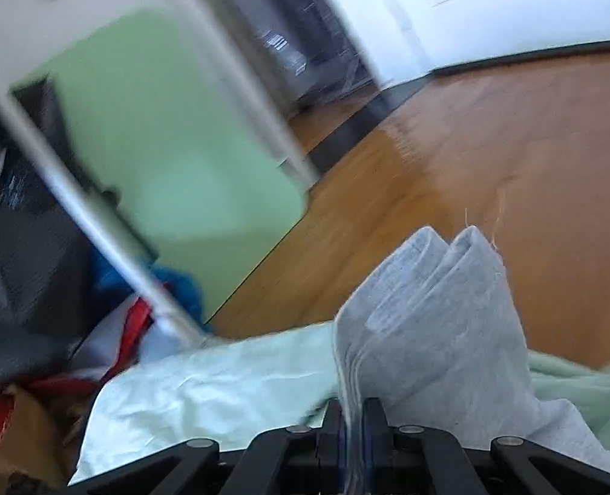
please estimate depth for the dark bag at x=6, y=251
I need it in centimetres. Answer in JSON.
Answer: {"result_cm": 58}
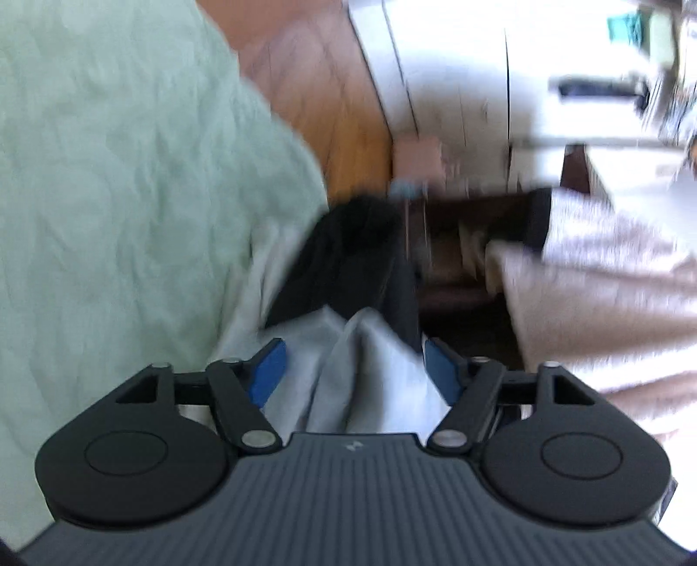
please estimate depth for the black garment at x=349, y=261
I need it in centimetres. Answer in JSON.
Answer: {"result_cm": 27}
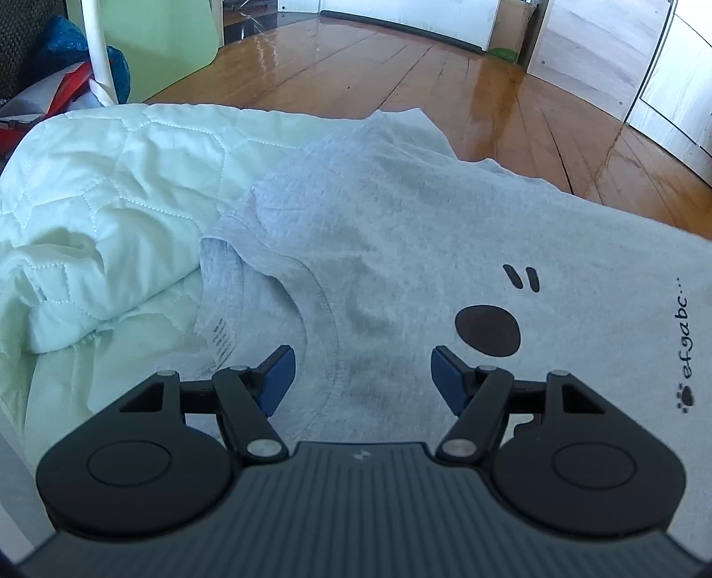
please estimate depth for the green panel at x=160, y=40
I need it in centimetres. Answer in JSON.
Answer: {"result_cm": 44}
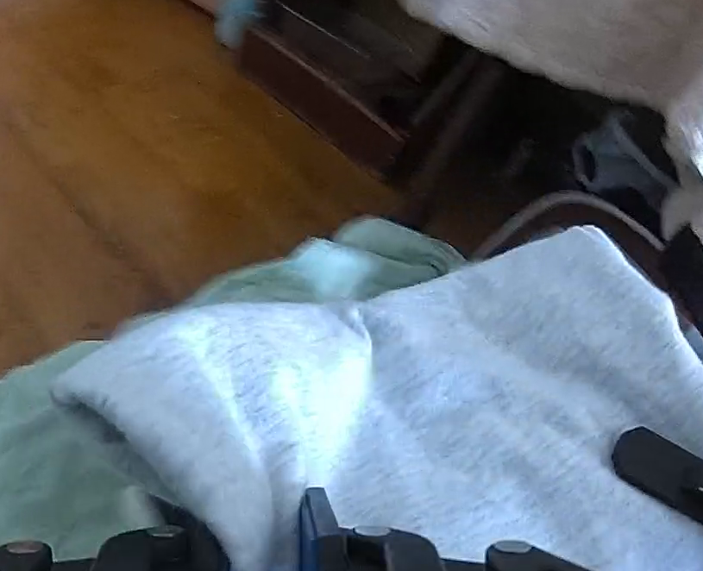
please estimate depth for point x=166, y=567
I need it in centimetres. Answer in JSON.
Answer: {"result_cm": 9}
